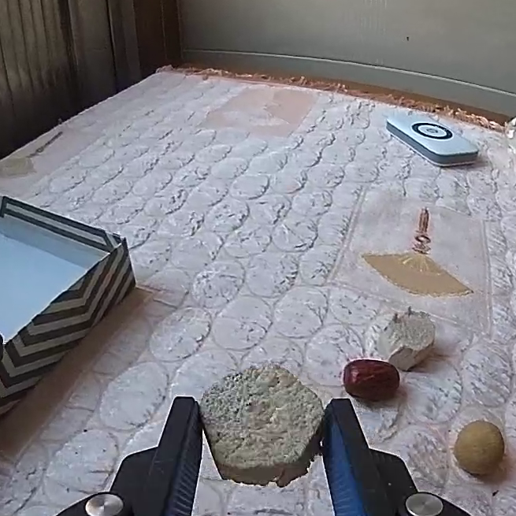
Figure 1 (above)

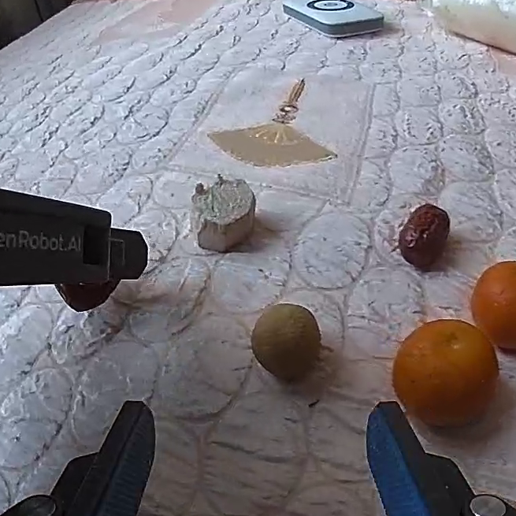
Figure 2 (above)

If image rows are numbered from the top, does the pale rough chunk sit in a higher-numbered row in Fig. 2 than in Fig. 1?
no
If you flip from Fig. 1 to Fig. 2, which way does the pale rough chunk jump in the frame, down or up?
up
